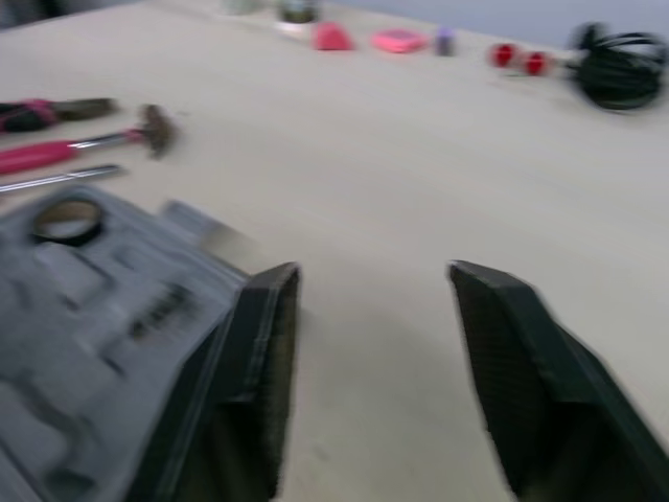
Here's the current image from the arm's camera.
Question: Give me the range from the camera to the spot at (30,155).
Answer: 324 mm

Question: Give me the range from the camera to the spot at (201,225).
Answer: 255 mm

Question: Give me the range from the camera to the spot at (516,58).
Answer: 507 mm

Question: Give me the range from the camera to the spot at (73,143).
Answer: 338 mm

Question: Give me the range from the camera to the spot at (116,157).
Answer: 339 mm

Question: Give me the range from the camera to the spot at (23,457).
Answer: 155 mm

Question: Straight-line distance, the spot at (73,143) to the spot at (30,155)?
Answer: 32 mm

